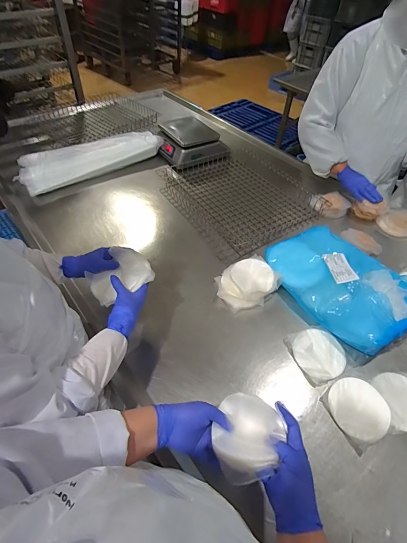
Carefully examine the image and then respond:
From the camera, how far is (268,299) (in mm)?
827

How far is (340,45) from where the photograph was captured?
3.302ft

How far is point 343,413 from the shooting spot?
2.121ft

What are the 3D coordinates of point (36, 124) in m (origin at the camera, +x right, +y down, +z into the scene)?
(-0.793, -0.700, 1.409)

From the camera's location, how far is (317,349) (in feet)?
2.390

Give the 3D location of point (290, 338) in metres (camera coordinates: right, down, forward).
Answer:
(0.219, 0.169, 0.744)

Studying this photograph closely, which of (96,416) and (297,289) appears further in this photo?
(297,289)

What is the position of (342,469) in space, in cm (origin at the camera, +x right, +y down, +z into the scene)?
(27.5, 39.2, 59.0)

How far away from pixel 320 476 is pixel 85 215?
990mm

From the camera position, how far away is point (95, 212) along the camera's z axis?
1053mm

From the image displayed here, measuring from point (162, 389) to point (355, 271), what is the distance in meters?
0.592

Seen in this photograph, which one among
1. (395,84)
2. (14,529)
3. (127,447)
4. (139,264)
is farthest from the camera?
(395,84)

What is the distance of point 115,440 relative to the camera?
1.352ft

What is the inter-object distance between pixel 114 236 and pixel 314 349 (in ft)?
2.308

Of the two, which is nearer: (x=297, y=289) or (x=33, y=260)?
(x=33, y=260)

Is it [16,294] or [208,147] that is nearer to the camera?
[16,294]

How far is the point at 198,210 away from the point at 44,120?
1037mm

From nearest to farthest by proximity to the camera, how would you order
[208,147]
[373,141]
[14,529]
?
[14,529]
[373,141]
[208,147]

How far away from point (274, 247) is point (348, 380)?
40.0cm

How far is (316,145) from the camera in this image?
1.088 m

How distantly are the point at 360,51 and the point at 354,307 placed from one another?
2.783 ft

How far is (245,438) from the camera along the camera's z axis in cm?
48.3

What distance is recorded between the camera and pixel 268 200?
3.760 feet
